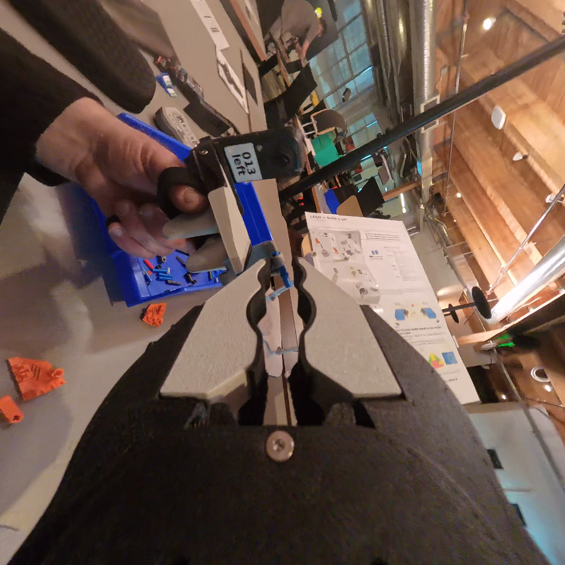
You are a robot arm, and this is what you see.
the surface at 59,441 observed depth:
213 mm
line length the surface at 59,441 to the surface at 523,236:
5677 mm
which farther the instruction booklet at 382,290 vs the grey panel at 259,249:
The instruction booklet
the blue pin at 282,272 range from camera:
148 mm
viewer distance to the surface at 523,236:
3930 mm
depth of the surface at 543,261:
2785 mm
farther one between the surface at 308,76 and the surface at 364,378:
The surface at 308,76
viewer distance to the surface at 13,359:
201 mm
